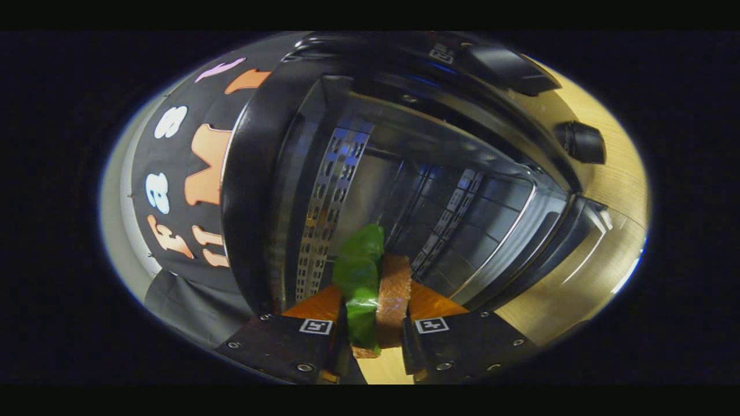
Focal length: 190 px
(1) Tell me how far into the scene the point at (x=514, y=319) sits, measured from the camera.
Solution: Around 9.1 cm.
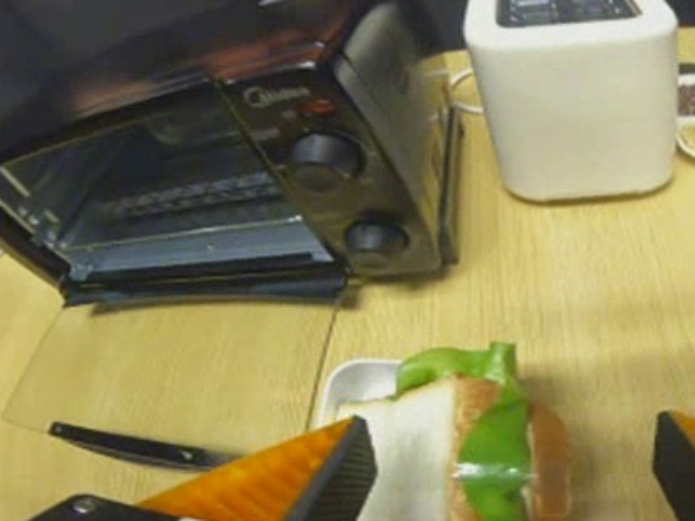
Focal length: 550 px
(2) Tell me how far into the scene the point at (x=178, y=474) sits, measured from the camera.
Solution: Around 32.3 cm.
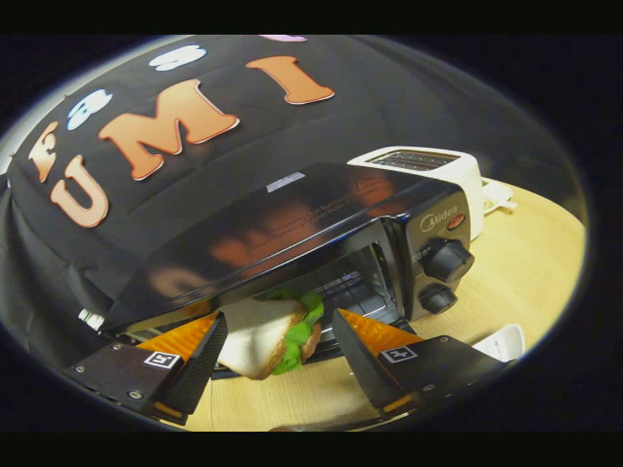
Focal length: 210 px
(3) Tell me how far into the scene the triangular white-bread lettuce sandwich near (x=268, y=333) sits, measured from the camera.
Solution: Around 14.8 cm.
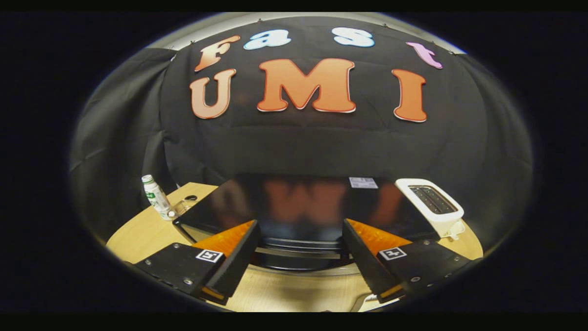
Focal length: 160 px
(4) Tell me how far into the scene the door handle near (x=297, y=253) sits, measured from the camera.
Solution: Around 14.7 cm.
